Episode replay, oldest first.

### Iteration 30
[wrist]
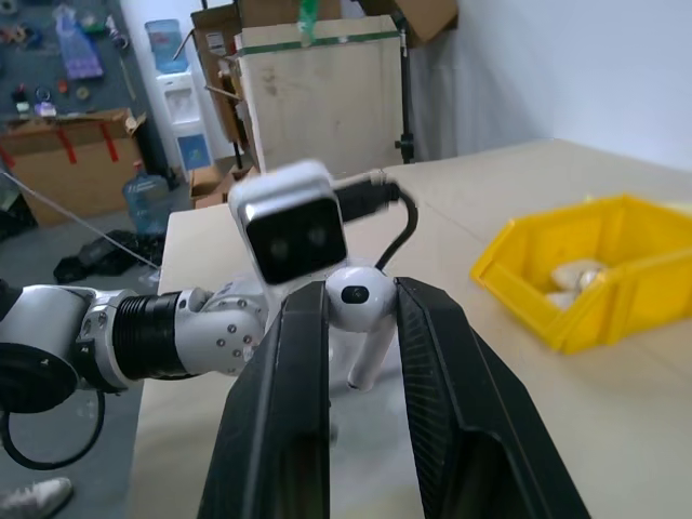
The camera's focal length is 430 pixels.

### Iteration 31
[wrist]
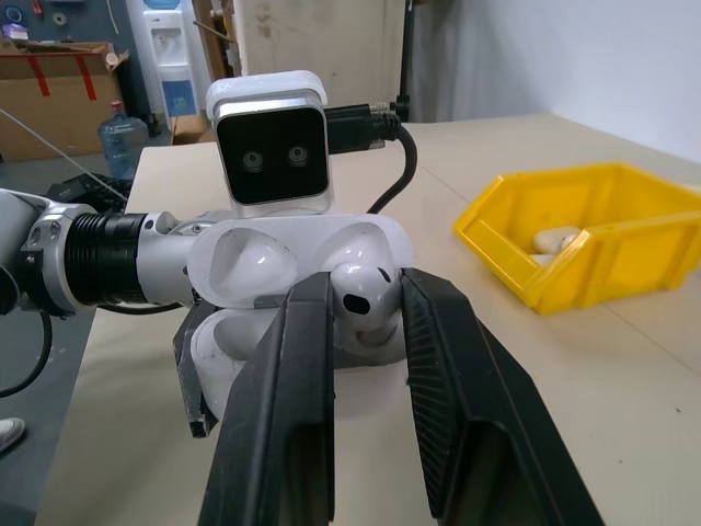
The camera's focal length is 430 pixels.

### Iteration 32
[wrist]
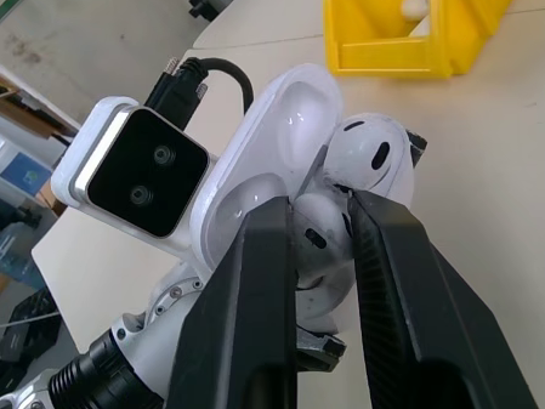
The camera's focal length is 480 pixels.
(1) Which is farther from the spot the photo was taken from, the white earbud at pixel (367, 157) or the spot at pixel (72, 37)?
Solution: The spot at pixel (72, 37)
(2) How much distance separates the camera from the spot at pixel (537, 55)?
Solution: About 0.284 metres
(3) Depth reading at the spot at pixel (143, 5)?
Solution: About 1.106 metres
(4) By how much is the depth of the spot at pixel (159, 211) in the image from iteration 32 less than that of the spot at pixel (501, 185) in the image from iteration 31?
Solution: 0.195 metres
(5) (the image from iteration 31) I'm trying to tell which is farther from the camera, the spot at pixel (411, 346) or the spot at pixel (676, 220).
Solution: The spot at pixel (676, 220)
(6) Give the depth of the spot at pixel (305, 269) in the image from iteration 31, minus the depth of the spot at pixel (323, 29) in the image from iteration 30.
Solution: -0.927 metres
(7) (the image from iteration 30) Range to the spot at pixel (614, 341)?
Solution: About 0.330 metres
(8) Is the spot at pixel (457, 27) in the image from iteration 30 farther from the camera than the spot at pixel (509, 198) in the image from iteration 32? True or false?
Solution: True
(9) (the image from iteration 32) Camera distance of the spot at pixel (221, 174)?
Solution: About 0.119 metres
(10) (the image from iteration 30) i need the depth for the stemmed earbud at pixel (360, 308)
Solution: About 0.098 metres
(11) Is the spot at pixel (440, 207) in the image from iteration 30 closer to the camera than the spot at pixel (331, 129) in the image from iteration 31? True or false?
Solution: False
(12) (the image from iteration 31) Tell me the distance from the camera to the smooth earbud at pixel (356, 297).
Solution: About 0.094 metres
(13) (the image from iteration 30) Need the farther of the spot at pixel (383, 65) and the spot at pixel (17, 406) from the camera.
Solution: The spot at pixel (383, 65)
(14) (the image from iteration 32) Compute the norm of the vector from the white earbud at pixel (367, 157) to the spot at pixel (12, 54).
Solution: About 1.079 metres
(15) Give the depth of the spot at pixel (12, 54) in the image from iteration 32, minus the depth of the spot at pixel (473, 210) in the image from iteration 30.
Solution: 0.383 metres
